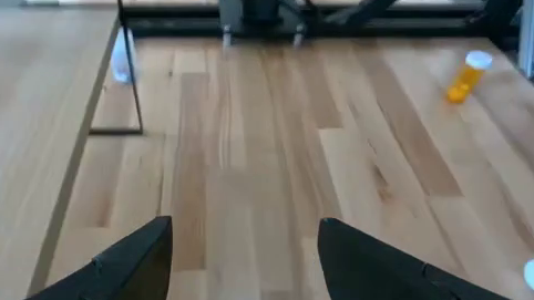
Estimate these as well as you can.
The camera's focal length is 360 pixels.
To approach the yellow bottle at <479, 59> from its side facing toward the gripper, should you come in from the right or left, in the camera's view?
Answer:
left
Where, left or right, would the yellow bottle at <479, 59> be in a left-right mirrored copy of the picture?
Answer:
left
